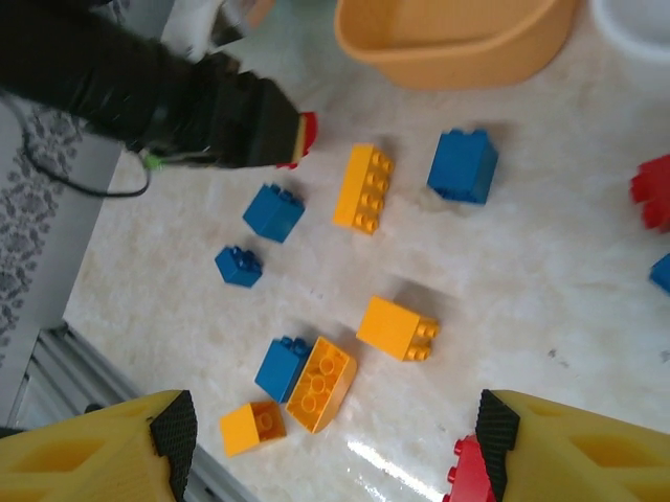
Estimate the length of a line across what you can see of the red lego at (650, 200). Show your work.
True span: about 3.6 cm
Edge pixels: (650, 161), (650, 228)
Span in the image = 228 - 161 = 67 px
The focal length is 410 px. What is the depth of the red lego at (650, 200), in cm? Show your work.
Distance = focal length * true span / span in the image = 410 * 3.6 / 67 = 22.0 cm
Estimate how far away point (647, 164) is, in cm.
20.7
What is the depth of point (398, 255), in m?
0.311
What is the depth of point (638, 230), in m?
0.229
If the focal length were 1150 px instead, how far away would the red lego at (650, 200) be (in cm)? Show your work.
Distance = focal length * true span / span in the image = 1150 * 3.6 / 67 = 61.8 cm
